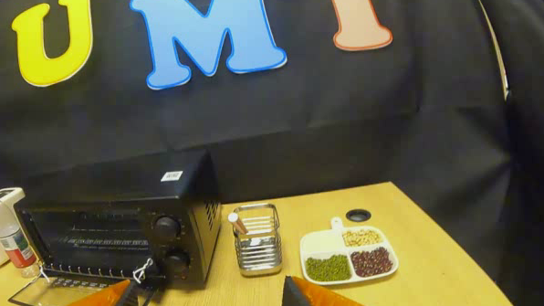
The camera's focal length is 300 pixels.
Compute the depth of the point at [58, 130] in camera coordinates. 25.3 inches
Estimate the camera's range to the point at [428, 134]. 27.5 inches
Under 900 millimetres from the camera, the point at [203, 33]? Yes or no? Yes
